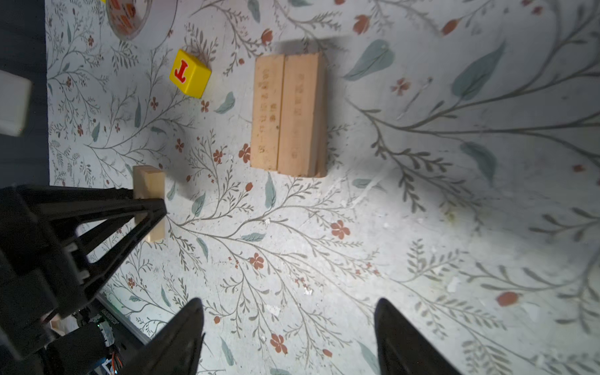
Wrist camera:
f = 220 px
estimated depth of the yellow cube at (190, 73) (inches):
7.9
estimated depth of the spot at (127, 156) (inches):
11.3
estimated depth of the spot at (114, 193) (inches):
7.2
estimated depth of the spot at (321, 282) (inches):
7.4
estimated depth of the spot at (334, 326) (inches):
7.3
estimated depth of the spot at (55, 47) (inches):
13.6
